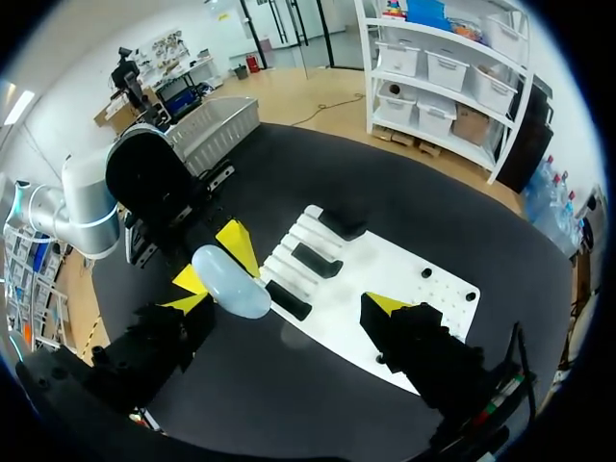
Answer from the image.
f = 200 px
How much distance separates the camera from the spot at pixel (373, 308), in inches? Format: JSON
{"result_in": 3.6}
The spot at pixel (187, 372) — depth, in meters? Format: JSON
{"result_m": 0.213}
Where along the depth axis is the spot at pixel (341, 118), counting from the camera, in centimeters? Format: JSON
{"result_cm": 170.9}
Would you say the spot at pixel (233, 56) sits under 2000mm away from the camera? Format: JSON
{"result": false}
